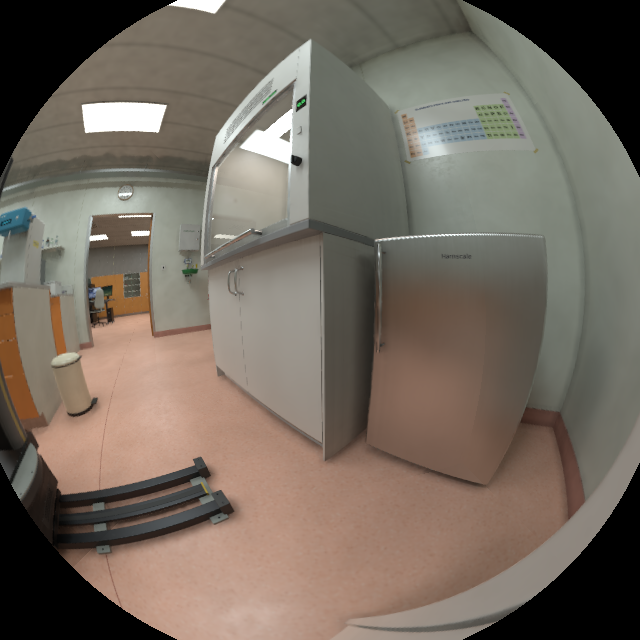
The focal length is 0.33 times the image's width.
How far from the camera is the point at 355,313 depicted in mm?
753

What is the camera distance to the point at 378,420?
0.719 m

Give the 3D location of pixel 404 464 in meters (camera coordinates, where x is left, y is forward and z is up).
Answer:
(-0.340, 0.664, -0.582)

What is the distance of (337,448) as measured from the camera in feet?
2.546

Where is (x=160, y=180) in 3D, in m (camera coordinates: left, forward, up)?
(2.783, 2.353, 2.434)

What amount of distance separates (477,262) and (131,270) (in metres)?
10.233

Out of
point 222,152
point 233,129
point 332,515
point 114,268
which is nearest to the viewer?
point 332,515

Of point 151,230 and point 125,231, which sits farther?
point 125,231

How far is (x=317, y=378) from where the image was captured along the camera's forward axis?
688 mm

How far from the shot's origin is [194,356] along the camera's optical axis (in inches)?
78.68

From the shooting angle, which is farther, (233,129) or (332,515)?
(233,129)

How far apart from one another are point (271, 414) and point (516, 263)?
124.8cm

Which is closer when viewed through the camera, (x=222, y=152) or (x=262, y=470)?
(x=262, y=470)

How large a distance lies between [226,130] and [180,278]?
271.0 centimetres

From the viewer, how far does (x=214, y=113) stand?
1.465 metres

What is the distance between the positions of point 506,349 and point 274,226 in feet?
2.725

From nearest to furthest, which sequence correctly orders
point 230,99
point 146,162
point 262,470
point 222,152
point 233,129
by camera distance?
point 262,470 < point 233,129 < point 222,152 < point 230,99 < point 146,162

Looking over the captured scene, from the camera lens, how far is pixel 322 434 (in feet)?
2.341

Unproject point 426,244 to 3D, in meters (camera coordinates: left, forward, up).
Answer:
(-0.309, 0.533, 0.219)

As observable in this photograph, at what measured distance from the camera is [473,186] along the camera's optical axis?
29.93 inches

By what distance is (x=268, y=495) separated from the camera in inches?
21.19

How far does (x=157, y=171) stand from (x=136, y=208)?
2.300 ft

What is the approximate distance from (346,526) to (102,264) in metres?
10.481
